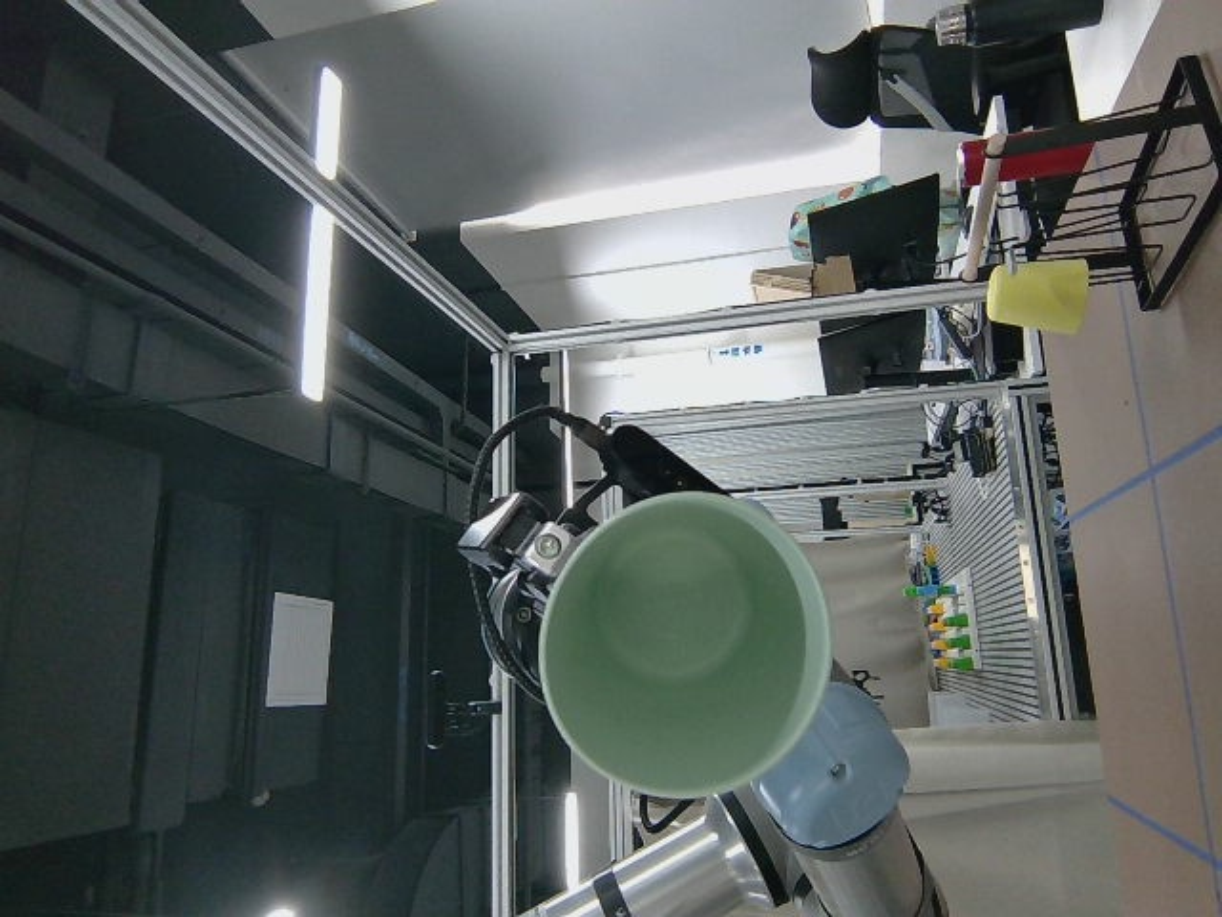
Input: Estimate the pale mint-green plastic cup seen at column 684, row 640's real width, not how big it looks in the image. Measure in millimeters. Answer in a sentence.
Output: The width of the pale mint-green plastic cup seen at column 684, row 640 is 81 millimeters.
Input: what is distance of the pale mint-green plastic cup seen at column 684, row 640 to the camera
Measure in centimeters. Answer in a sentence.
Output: The range from the camera to the pale mint-green plastic cup seen at column 684, row 640 is 30.4 centimeters.
